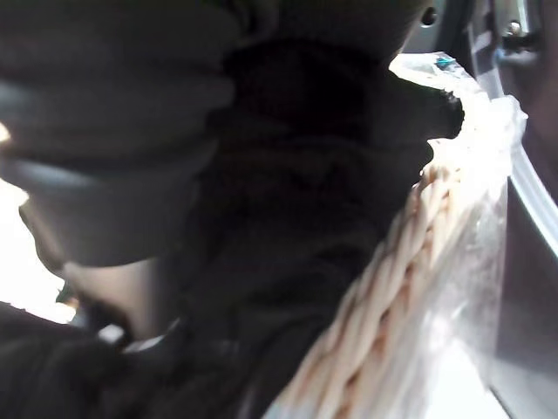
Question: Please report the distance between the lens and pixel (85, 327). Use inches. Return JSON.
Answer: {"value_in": 3.2}

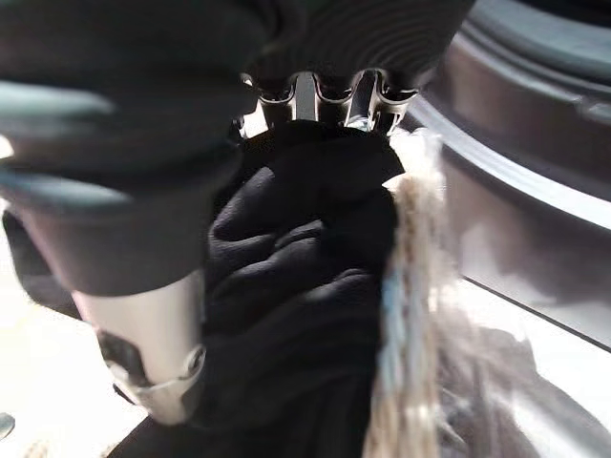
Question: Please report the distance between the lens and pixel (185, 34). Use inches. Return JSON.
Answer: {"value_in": 1.7}

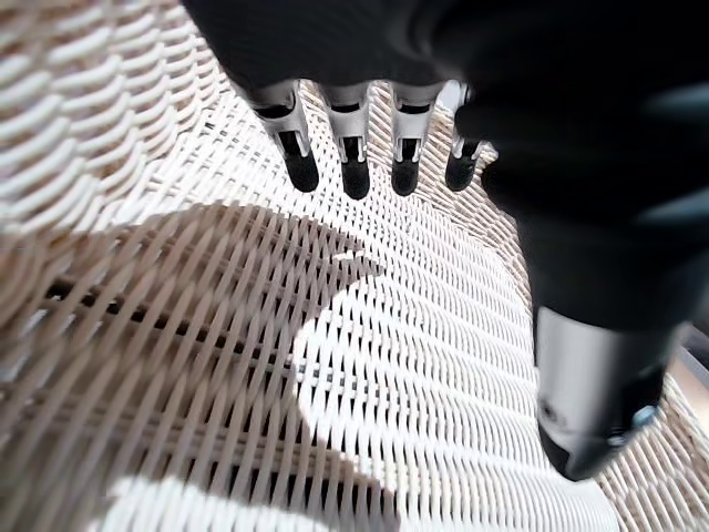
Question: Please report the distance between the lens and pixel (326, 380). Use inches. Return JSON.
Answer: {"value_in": 5.0}

